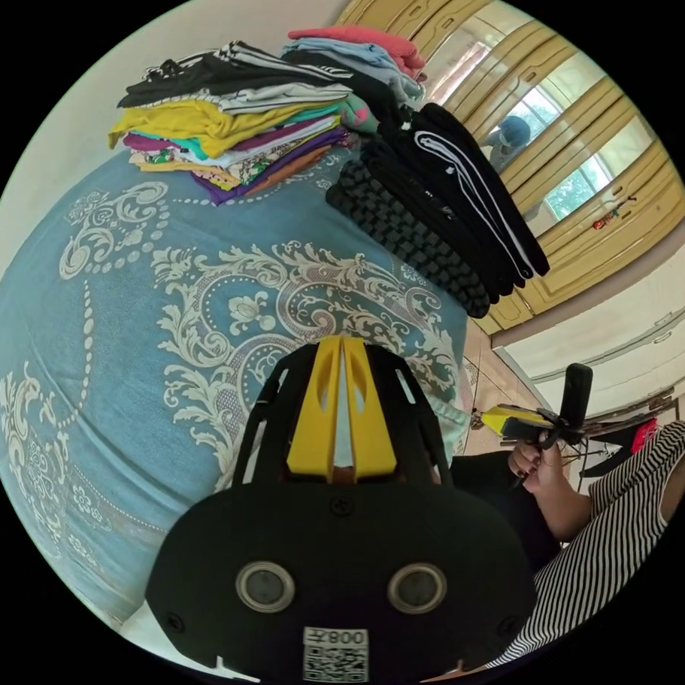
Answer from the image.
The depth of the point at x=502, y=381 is 159.3 cm.
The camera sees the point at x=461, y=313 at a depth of 42.6 cm.
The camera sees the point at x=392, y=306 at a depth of 35.7 cm.
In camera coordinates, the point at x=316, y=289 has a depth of 31.1 cm.
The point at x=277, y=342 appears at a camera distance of 26.2 cm.
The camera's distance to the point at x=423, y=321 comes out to 36.8 cm.
